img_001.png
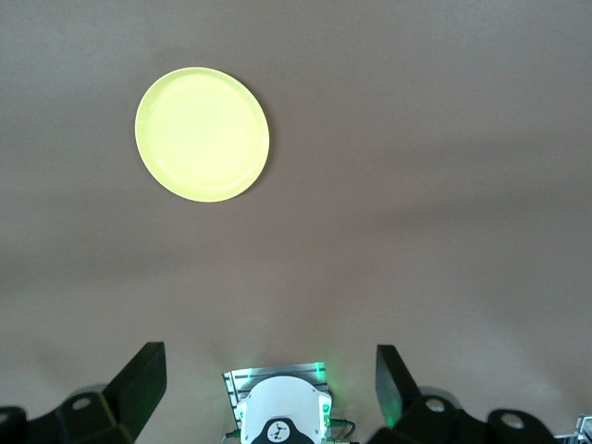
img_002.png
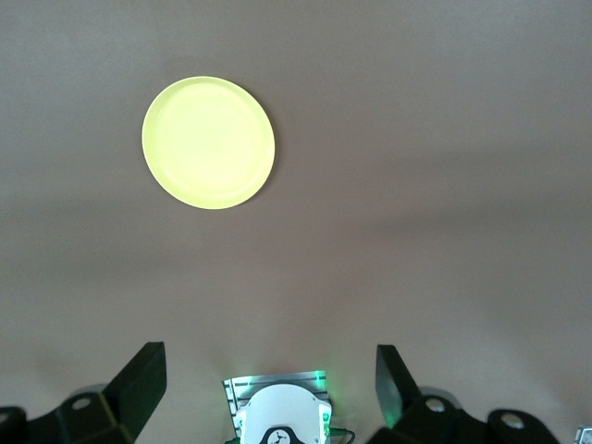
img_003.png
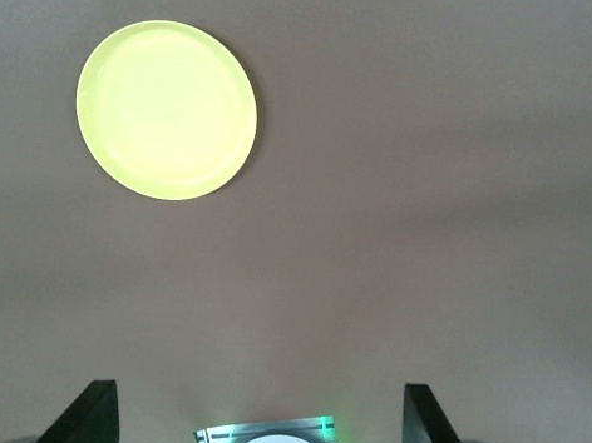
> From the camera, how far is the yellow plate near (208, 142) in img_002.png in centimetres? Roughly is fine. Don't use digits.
fifty-one centimetres
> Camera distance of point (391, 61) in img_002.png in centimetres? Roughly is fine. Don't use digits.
forty-eight centimetres
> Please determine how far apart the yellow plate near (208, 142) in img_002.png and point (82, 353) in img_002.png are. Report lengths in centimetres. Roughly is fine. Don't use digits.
forty-seven centimetres
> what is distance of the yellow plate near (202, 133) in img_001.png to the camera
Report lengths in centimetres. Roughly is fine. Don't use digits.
fifty centimetres
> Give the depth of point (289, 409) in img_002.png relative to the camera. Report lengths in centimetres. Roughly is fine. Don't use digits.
sixty-three centimetres
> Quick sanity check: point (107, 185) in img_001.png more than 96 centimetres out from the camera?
no
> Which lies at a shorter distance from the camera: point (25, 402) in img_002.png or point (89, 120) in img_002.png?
point (89, 120) in img_002.png
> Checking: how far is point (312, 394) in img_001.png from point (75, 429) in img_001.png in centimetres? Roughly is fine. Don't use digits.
sixty-three centimetres
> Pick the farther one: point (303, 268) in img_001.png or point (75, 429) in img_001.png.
point (303, 268) in img_001.png
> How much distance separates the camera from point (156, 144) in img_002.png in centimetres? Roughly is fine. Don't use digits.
fifty centimetres
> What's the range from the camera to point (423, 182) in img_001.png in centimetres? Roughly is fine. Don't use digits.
fifty-four centimetres
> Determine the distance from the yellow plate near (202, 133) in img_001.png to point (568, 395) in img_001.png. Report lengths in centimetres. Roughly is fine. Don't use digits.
eighty-six centimetres
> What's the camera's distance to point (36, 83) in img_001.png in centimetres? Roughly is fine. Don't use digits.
forty-eight centimetres
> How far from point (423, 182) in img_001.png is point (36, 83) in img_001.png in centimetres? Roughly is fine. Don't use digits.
fifty-six centimetres
